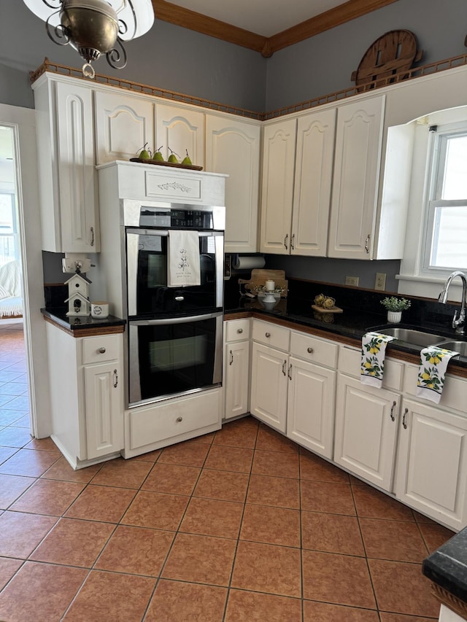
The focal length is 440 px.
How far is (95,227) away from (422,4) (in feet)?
8.10

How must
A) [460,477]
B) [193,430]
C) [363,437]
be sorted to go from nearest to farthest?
[460,477]
[363,437]
[193,430]

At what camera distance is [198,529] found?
7.17 feet

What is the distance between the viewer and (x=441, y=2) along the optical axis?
103 inches

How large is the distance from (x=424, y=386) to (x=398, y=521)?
2.49ft

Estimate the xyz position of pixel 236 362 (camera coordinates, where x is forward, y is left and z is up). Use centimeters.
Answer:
(325, -2, -39)

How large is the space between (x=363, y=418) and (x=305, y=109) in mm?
2273

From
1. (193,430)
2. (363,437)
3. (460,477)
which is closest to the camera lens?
(460,477)

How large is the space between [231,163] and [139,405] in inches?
74.6

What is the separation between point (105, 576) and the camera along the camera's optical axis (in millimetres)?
1878

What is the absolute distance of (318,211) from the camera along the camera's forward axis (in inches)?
120

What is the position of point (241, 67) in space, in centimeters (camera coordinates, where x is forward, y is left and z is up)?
(367, -7, 206)

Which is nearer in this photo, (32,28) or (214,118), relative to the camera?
(32,28)

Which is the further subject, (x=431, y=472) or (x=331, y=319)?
(x=331, y=319)

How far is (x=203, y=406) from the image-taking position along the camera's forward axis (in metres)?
3.10

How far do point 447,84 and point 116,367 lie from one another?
244 cm

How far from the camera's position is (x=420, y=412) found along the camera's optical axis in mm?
2150

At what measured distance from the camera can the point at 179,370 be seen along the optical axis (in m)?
2.95

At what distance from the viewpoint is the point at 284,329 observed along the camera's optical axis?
296cm

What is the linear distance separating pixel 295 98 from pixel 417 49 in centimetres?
111

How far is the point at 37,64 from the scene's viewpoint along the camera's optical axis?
274 centimetres

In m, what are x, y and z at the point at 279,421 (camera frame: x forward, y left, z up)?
(3.08, -0.32, -0.79)
